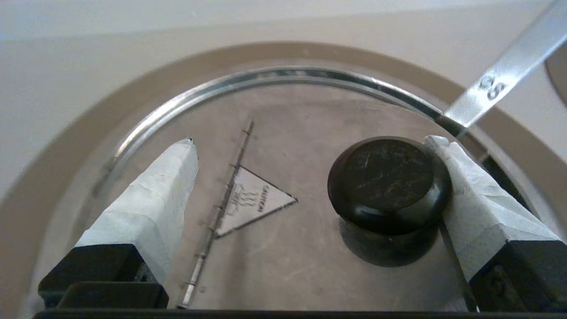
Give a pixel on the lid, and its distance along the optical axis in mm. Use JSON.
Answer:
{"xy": [287, 128], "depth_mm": 190}

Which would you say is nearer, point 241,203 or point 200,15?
point 241,203

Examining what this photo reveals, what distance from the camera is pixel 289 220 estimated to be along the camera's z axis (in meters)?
0.156

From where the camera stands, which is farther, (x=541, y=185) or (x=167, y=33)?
(x=167, y=33)

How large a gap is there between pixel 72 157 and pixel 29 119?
55 millimetres

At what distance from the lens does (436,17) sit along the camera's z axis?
0.899 feet

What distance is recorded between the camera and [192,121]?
19.0 centimetres

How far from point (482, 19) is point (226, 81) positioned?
255 millimetres

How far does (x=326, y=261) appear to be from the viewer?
0.143m

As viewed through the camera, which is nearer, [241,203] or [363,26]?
[241,203]

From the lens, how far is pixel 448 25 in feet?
0.880

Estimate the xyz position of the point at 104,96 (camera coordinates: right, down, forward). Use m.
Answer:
(-0.127, -0.047, 0.203)

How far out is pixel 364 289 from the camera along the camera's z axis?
0.135 metres

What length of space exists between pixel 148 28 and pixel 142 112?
4.30 inches

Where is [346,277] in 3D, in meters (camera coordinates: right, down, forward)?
(0.030, 0.055, 0.138)

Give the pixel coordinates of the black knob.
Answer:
[390,181]

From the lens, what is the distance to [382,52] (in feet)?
0.794

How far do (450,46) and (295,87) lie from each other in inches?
5.96

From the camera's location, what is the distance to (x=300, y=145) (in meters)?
0.183
